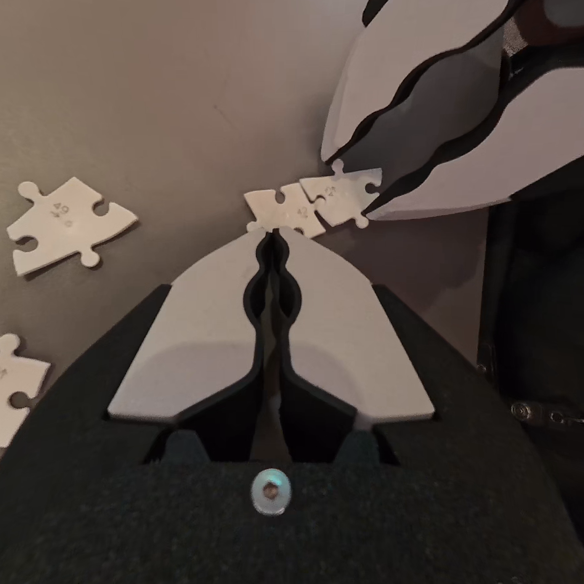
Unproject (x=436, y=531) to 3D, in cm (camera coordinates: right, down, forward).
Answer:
(1.9, 3.1, 5.0)

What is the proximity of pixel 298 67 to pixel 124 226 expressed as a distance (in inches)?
4.41

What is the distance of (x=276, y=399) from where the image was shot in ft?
0.485

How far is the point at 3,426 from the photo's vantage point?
10.6cm

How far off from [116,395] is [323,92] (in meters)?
0.159

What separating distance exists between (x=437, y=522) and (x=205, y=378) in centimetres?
4.5

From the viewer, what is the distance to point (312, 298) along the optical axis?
9.1cm

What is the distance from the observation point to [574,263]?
191 mm

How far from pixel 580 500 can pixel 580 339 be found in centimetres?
8.2

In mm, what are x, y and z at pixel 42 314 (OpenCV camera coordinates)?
(-84, 7, 111)

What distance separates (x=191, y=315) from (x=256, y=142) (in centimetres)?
9.4

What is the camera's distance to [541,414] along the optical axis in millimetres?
196

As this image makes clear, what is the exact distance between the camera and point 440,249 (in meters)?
0.190

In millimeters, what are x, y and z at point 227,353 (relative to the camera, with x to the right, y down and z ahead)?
(-15, 13, 76)

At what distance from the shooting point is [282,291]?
10.3cm

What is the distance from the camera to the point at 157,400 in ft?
0.219

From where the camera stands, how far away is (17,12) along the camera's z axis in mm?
105

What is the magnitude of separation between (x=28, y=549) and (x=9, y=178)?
11.2cm
